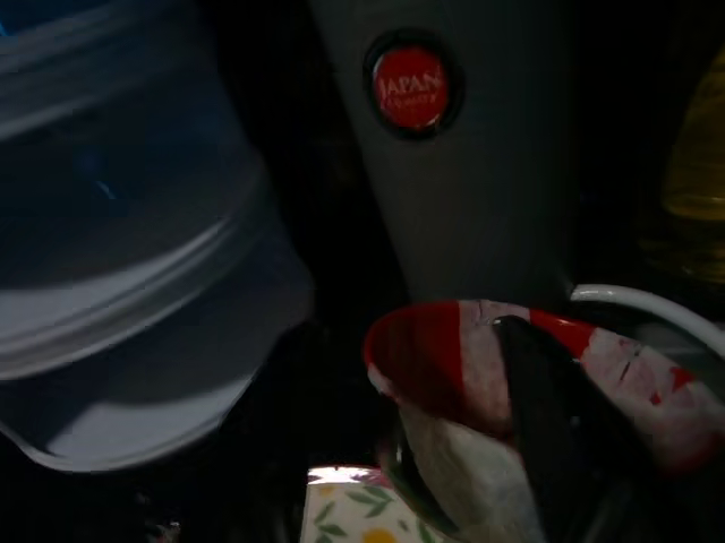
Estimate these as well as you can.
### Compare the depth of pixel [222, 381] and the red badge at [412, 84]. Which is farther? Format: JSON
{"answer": "pixel [222, 381]"}

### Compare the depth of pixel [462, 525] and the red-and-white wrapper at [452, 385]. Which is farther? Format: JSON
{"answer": "red-and-white wrapper at [452, 385]"}

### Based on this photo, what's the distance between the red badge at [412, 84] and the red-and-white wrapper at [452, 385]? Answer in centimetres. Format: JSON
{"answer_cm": 12.8}

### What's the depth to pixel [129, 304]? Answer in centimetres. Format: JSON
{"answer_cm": 22.6}

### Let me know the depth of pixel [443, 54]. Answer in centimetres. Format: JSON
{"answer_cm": 17.8}

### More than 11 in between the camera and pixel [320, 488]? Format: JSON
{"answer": false}

